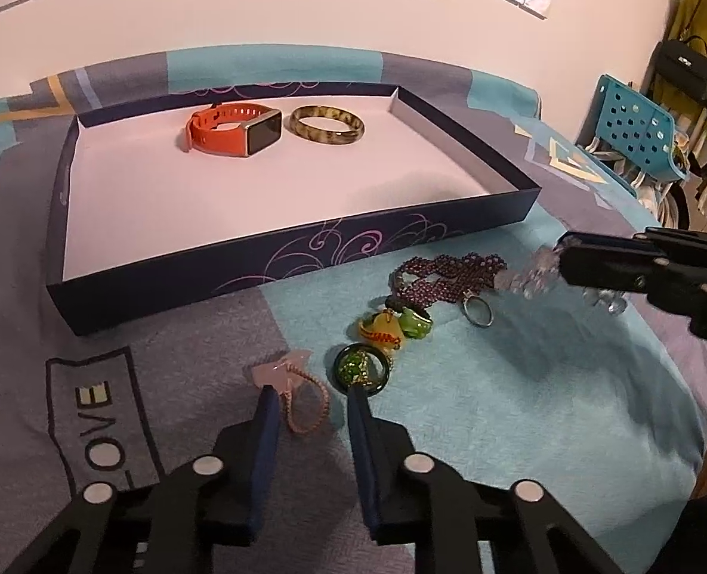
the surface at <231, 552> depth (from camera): 8.8 cm
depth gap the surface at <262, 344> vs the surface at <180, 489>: 8.2 cm
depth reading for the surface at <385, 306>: 16.6 cm
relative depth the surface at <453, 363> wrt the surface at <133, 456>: 6.0 cm
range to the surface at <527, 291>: 15.5 cm
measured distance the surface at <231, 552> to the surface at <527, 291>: 15.7 cm
